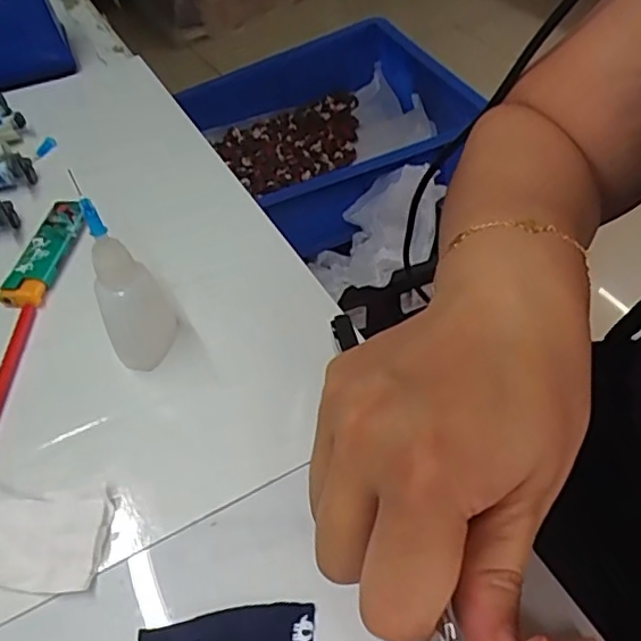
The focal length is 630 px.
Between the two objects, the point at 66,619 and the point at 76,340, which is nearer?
the point at 66,619

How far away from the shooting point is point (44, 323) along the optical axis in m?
0.33

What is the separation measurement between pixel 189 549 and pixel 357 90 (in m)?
1.13

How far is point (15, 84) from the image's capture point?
507 mm

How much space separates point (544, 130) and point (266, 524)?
220mm

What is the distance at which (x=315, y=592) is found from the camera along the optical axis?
23.4 centimetres

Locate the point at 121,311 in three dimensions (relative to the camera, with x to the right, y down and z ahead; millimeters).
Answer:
(-90, -4, 284)

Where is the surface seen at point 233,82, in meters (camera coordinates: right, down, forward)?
(-0.152, -0.416, 1.107)

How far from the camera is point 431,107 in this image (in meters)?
1.08

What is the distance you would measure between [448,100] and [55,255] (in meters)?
0.92

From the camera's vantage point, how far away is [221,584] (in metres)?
0.24

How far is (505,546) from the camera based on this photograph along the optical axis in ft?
0.54

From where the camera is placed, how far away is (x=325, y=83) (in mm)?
1196

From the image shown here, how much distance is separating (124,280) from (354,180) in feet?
2.11

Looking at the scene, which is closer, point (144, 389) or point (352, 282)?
point (144, 389)

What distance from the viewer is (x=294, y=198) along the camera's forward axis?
86.6 cm

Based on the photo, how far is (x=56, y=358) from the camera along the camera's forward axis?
31.7 centimetres

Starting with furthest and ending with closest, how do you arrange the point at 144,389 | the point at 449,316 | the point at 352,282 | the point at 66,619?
the point at 352,282 → the point at 144,389 → the point at 66,619 → the point at 449,316

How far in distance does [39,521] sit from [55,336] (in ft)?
0.35

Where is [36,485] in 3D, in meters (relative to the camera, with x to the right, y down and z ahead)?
(-0.121, 0.070, 0.270)

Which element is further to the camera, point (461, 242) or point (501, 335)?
point (461, 242)

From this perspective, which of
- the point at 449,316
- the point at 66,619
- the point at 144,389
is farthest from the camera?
the point at 144,389

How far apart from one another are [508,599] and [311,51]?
1.11 m
